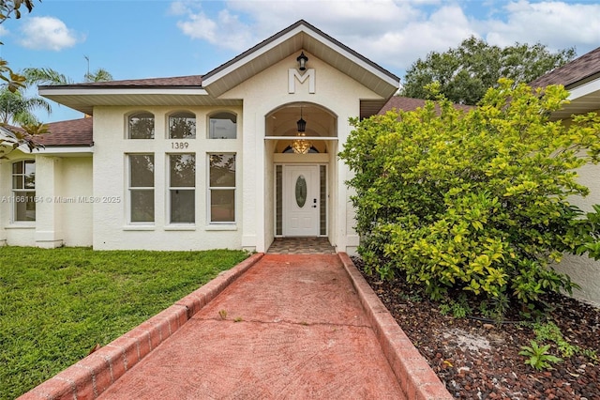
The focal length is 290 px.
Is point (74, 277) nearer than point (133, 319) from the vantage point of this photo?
No

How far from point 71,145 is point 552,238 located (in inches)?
409

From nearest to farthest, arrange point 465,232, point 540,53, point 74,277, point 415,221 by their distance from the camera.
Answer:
1. point 465,232
2. point 415,221
3. point 74,277
4. point 540,53

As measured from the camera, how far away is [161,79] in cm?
846

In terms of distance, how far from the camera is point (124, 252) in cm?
761

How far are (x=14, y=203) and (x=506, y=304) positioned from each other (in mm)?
12517

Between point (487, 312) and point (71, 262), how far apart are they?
7.92m

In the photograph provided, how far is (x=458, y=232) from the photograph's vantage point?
3.16 m

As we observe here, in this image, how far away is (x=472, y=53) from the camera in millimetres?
24297

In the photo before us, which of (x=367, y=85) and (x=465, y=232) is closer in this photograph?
(x=465, y=232)

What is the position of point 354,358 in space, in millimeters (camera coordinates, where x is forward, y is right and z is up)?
(2947, 554, -1597)

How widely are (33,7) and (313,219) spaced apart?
8.64 m

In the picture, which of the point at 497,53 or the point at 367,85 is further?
the point at 497,53

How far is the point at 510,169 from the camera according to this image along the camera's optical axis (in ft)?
10.7

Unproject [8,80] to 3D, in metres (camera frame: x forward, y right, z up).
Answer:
(2.19, -2.18, 0.90)

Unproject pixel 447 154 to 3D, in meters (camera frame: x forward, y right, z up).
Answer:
(3.69, 1.87, 0.57)

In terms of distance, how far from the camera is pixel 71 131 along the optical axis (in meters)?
8.92

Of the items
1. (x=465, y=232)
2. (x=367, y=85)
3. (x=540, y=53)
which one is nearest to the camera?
(x=465, y=232)

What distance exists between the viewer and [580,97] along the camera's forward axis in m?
4.07

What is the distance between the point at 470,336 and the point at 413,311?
739 mm

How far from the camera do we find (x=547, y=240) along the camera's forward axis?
349 cm

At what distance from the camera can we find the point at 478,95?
22.0 m

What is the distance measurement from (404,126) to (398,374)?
3.42 meters
